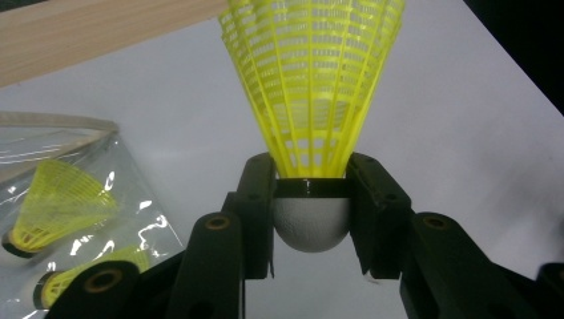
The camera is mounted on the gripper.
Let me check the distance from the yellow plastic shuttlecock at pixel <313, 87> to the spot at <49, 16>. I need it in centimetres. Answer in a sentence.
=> It's about 38.2 cm.
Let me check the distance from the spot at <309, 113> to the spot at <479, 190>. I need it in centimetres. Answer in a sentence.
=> It's about 38.4 cm.
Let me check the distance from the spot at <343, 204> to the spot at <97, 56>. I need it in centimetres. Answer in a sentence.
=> It's about 31.8 cm.
